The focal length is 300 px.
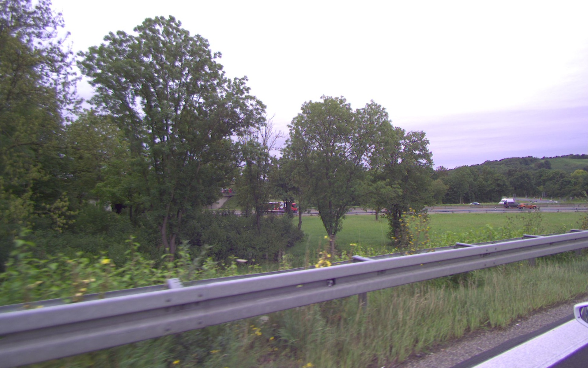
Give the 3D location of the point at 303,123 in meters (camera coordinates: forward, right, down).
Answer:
(27.43, 0.65, -5.50)

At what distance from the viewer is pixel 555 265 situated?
18.1 ft

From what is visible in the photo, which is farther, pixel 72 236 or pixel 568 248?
pixel 72 236

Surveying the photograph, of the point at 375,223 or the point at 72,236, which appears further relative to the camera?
the point at 375,223

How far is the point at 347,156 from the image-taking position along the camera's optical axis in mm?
33896

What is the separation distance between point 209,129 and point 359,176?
1515 centimetres

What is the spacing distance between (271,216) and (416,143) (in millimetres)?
19981

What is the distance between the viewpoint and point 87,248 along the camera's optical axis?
23.8m

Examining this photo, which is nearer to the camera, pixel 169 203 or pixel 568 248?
pixel 568 248

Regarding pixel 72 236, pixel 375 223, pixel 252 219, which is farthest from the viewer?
pixel 375 223

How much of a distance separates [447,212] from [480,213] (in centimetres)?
657

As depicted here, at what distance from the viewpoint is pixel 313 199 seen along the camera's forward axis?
96.4ft

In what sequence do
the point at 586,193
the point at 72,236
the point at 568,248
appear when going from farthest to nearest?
the point at 72,236 → the point at 586,193 → the point at 568,248

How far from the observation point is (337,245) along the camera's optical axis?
30.9 m

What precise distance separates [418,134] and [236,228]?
2384 centimetres

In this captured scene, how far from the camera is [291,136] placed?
104 feet

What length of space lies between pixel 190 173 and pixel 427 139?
2611cm

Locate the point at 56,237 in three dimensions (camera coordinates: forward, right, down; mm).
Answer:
(26110, -20786, 4269)

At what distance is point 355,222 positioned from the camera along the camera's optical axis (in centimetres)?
5882

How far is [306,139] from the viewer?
106 ft

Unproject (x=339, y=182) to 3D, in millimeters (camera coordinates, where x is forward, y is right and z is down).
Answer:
(30545, 4364, -334)

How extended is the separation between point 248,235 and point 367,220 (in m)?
37.0

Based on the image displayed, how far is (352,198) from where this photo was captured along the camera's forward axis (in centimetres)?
2955
